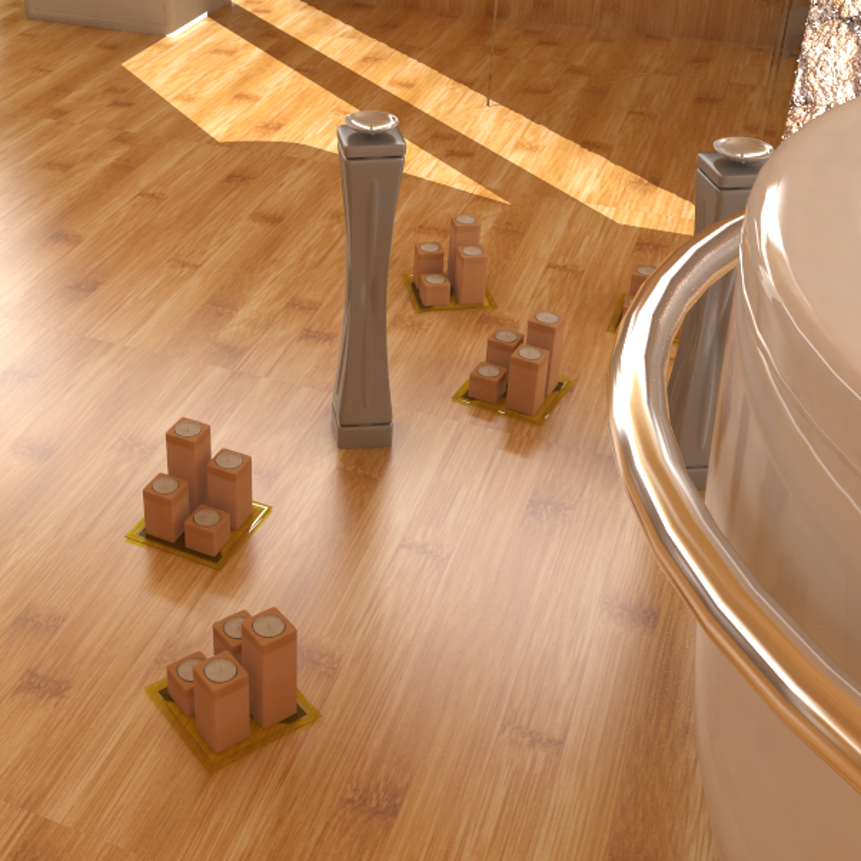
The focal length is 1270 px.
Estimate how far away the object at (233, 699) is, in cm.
135.7
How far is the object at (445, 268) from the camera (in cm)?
216.4
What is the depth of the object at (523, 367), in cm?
188.8
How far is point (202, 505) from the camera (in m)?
1.562
